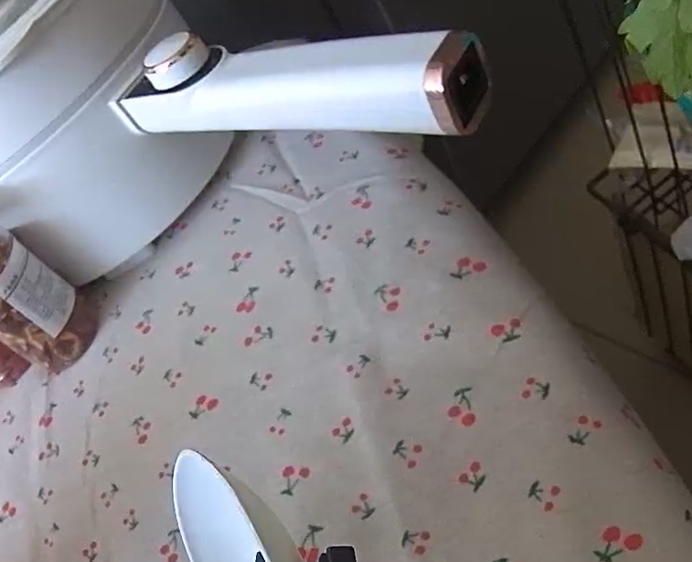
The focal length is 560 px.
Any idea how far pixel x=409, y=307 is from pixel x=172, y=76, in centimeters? roughly 17.0 cm
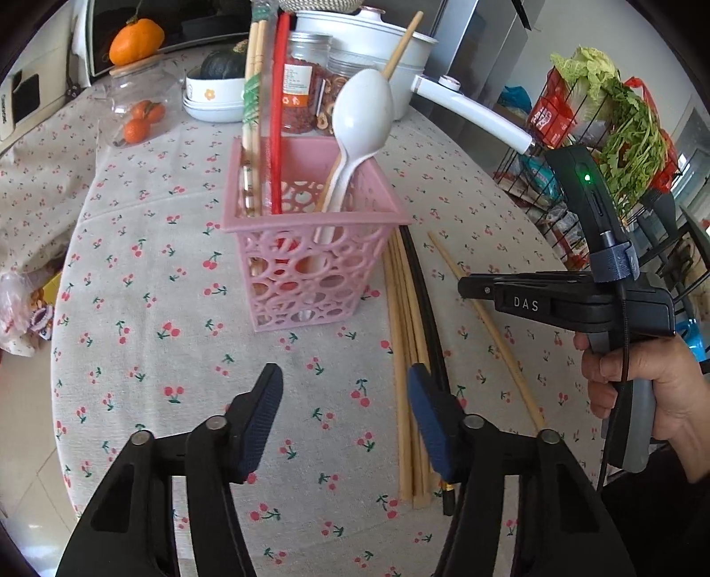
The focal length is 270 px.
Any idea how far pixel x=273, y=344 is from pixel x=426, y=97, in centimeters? roughly 42.3 cm
